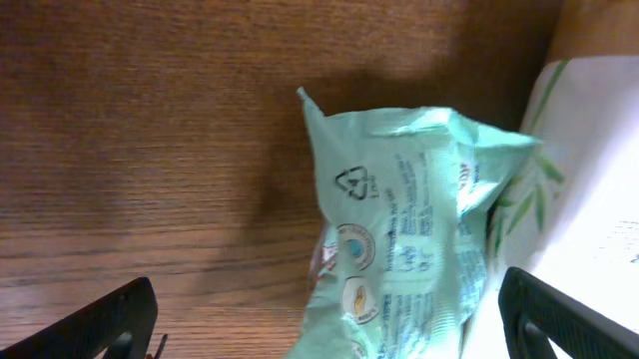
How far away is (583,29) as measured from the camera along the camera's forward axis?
10.2 cm

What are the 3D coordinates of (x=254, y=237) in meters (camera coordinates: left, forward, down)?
(0.027, 0.130, 0.023)

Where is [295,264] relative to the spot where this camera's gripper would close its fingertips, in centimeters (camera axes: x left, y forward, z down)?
(1.0, 3.9, 0.1)

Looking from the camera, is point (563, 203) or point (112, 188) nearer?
point (563, 203)

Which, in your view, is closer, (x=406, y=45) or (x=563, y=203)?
(x=563, y=203)

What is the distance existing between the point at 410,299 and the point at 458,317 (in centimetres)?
1.9

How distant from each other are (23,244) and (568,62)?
0.20 meters

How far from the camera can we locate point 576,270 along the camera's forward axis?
0.10m

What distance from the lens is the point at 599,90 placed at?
94mm

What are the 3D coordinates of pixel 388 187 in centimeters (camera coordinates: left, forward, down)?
(-2.0, 9.6, 0.2)

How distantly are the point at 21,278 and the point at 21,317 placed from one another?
1.7 cm

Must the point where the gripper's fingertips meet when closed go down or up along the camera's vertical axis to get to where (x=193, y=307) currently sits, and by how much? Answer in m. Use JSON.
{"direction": "down", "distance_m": 0.019}

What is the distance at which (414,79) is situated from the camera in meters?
0.12

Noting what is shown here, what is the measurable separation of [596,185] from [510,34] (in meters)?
0.07

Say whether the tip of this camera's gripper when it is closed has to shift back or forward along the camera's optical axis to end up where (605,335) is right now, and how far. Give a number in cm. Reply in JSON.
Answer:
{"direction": "back", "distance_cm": 3.8}

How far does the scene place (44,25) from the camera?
4.24 inches

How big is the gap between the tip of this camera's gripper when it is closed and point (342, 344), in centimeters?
1.7

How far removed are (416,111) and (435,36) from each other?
42 mm

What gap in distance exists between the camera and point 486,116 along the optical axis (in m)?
0.13

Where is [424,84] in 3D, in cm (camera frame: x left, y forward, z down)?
(-4.0, 12.6, -3.7)

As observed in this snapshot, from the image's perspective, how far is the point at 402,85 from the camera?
4.91 inches

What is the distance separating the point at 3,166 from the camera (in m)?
0.12

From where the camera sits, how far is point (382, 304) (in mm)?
95

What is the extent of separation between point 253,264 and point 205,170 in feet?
0.14

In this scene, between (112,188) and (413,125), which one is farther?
(112,188)
